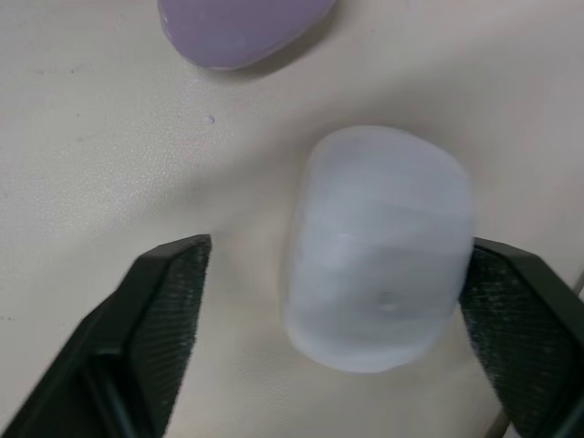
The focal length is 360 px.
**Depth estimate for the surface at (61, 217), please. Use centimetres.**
10.6 centimetres

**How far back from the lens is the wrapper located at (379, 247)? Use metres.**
0.077 metres

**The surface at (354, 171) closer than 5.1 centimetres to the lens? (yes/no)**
no

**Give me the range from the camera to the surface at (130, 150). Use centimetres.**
10.3 centimetres

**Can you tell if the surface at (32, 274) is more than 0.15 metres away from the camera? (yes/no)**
no

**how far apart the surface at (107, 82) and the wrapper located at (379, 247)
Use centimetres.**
8.7 centimetres

